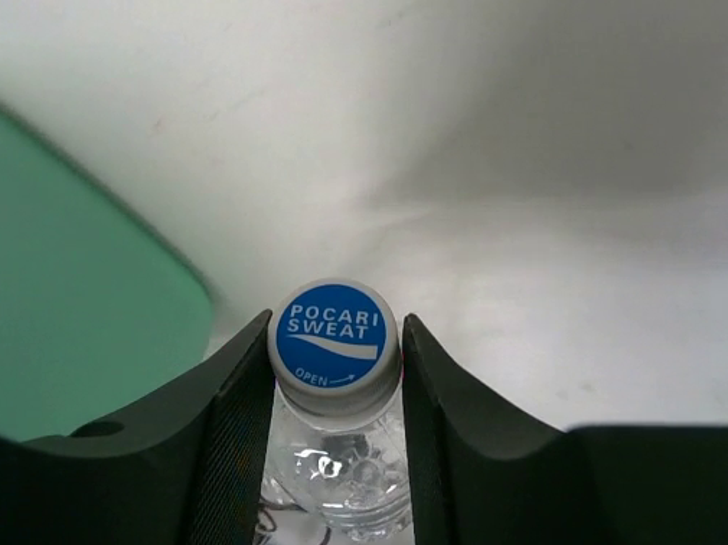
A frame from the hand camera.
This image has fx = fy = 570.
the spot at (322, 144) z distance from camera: 175 millimetres.
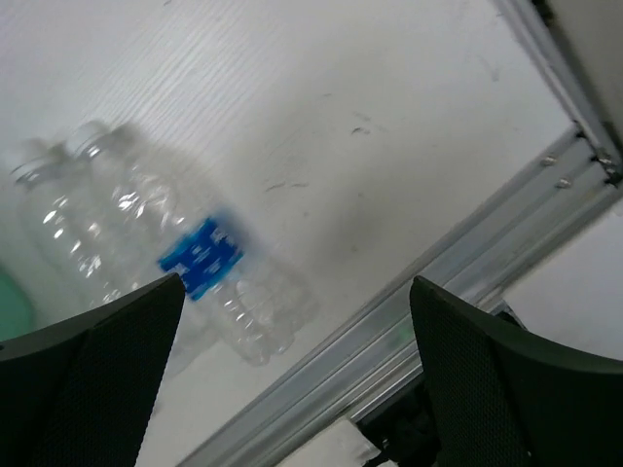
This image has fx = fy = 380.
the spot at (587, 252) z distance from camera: 372 millimetres.
